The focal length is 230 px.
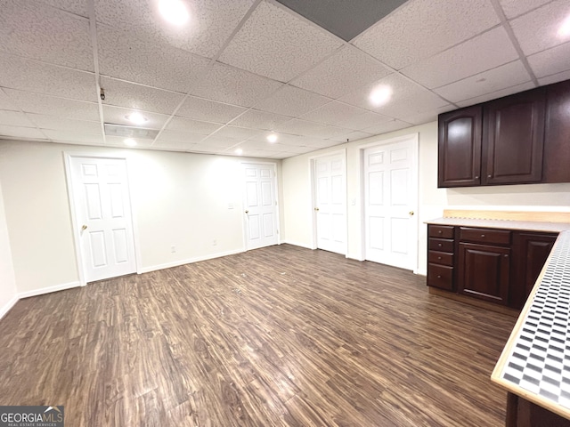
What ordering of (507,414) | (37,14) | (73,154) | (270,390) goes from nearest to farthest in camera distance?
(507,414), (37,14), (270,390), (73,154)

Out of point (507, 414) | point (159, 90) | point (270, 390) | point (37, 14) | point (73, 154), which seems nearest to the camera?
point (507, 414)

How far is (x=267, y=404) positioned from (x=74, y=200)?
13.8ft

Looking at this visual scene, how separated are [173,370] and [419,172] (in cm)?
386

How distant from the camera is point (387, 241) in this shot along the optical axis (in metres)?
4.12

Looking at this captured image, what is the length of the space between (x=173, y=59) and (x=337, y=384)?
8.42ft

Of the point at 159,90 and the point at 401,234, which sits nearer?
the point at 159,90

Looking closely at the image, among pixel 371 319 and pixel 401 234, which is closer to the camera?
pixel 371 319

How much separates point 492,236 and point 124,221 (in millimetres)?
5354

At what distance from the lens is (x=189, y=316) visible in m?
2.68

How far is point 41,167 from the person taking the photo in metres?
3.46

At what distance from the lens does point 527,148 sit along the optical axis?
2391 millimetres

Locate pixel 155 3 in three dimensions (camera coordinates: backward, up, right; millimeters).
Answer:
(-1138, 1038, -639)

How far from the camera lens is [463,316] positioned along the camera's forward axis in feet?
7.98

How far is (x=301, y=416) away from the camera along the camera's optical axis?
142 cm

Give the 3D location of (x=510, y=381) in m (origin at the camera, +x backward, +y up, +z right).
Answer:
(-0.58, -0.42, 0.57)

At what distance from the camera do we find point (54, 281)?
3600 mm

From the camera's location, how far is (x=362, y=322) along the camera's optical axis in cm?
239

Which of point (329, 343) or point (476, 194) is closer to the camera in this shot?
point (329, 343)

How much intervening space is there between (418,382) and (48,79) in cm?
355

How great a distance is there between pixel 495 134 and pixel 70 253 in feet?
20.0

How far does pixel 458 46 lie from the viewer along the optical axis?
158cm

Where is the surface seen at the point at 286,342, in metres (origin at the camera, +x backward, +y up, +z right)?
(-2.13, -1.20, 0.01)
